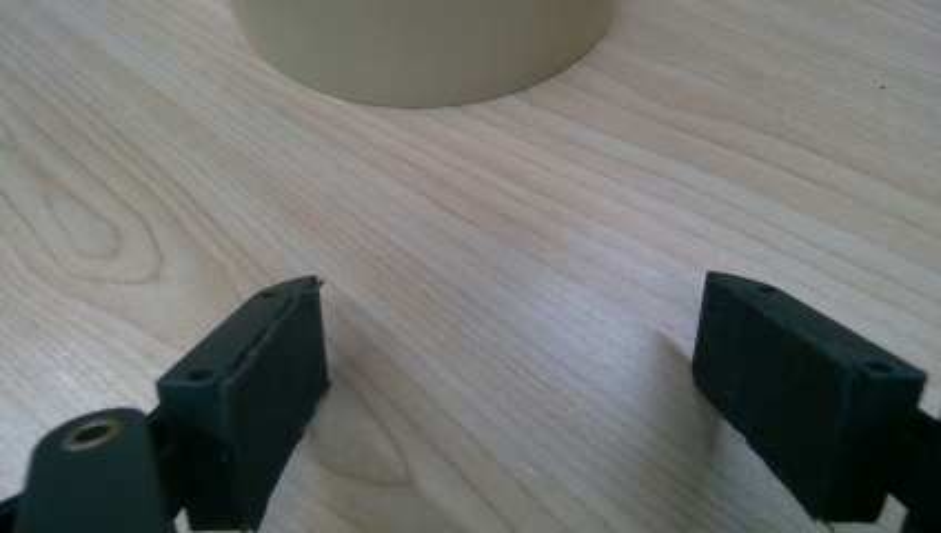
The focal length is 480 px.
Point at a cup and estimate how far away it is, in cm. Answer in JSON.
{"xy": [382, 52], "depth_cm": 12.4}
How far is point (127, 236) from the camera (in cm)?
11.9
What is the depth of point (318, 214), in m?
0.122
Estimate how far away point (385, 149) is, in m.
0.132
